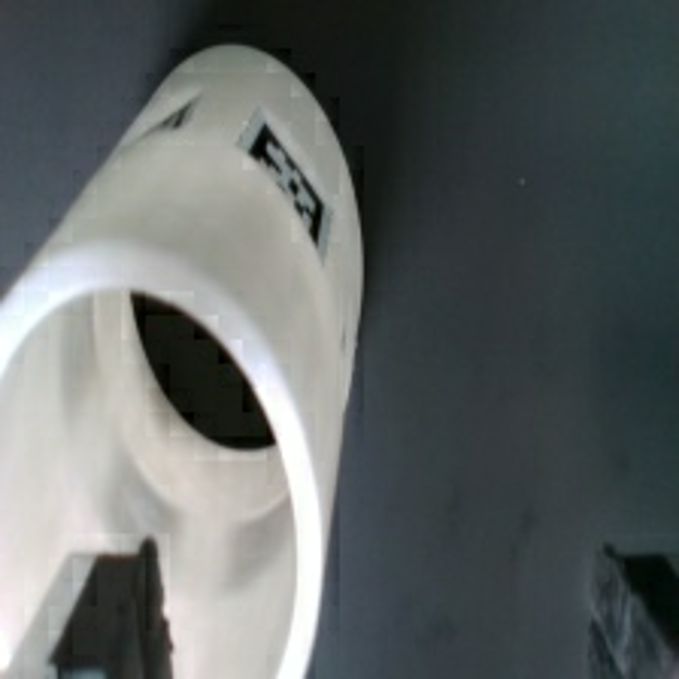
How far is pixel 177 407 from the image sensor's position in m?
0.182

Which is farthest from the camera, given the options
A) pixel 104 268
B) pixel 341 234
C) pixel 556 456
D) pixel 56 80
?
pixel 556 456

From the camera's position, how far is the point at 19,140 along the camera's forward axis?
0.540 ft

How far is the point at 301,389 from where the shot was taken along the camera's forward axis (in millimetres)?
82

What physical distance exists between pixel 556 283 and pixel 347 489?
0.300 ft

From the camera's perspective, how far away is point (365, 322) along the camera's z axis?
0.180 m

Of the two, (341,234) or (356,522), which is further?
(356,522)

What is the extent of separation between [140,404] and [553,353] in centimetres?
15.1

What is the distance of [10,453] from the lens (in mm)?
96

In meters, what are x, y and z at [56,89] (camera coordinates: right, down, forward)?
(-0.097, -0.046, 0.162)

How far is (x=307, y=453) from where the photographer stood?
0.079 m

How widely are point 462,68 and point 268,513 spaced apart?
0.349 ft

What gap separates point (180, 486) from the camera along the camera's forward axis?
15.4 cm

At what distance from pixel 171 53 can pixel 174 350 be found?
5.9 cm

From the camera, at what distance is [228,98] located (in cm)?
12.6

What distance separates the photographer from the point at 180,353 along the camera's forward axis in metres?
0.179

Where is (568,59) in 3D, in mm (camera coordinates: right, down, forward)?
(77, -53, 166)

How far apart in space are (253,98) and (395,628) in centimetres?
13.8

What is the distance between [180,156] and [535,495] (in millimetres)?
159

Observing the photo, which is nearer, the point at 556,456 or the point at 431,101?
the point at 431,101

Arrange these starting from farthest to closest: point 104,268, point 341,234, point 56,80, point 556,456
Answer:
1. point 556,456
2. point 56,80
3. point 341,234
4. point 104,268

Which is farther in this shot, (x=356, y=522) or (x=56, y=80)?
(x=356, y=522)

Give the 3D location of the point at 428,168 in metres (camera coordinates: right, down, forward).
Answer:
(0.030, -0.033, 0.171)
